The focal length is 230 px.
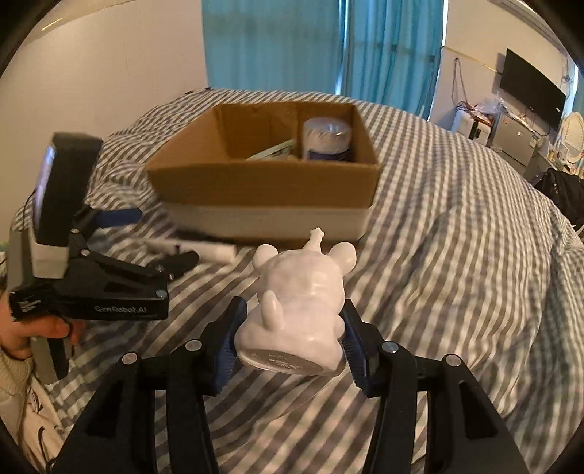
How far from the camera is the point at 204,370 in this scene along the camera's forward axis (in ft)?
0.217

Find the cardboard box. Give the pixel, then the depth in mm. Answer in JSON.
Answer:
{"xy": [266, 190], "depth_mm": 168}

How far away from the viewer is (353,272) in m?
0.208

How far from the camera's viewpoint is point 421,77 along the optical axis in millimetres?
1293

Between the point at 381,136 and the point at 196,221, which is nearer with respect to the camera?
the point at 196,221

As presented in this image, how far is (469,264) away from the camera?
188 millimetres

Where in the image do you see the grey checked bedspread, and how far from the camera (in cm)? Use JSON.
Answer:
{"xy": [456, 255], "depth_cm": 19.4}

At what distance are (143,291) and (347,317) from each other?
4.59 inches

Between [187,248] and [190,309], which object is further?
[187,248]

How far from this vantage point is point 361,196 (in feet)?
0.545

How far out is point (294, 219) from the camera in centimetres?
19.1

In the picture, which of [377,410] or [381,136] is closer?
[377,410]

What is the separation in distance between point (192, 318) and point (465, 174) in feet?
1.399

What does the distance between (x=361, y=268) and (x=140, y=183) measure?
36.6 centimetres

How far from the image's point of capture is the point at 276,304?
0.078 m

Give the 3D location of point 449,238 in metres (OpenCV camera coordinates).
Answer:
(0.173, -0.007, 0.203)

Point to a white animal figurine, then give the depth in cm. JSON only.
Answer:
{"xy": [299, 295], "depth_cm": 9.0}

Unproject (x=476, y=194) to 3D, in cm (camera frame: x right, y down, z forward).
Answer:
(27.8, -7.6, 24.8)

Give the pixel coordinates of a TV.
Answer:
(531, 89)

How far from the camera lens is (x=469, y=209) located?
22.9 centimetres

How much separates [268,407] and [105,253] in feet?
0.796
